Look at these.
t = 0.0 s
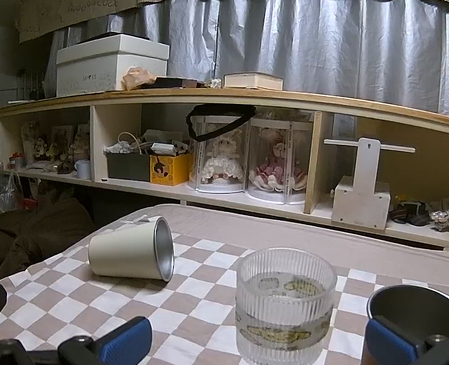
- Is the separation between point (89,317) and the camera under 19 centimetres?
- no
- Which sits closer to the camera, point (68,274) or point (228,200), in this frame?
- Point (68,274).
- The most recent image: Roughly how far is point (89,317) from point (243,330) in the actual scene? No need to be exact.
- That's roughly 22 centimetres.
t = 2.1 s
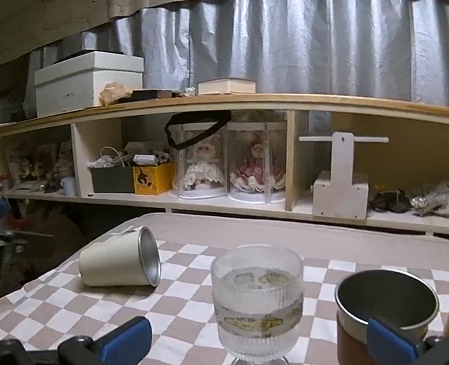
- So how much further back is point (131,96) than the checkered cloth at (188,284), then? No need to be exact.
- My estimate is 49 centimetres.
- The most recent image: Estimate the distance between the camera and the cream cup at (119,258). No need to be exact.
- It's 41 centimetres away.
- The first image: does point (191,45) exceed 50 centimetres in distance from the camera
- yes
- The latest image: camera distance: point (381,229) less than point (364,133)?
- yes
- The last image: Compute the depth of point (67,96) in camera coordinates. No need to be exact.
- Maybe 98 centimetres.
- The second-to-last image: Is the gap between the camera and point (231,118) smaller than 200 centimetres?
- yes
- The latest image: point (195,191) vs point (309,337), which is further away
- I'd go with point (195,191).
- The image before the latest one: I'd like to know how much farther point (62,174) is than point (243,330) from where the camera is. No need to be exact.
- It's 94 centimetres farther away.
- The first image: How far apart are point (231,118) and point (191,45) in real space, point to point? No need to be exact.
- 44 centimetres
